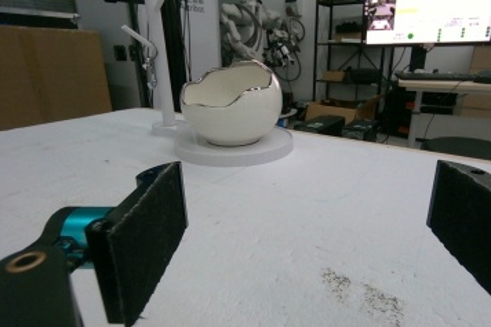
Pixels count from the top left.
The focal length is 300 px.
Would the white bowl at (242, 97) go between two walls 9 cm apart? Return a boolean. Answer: False
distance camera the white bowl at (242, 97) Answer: 344 mm
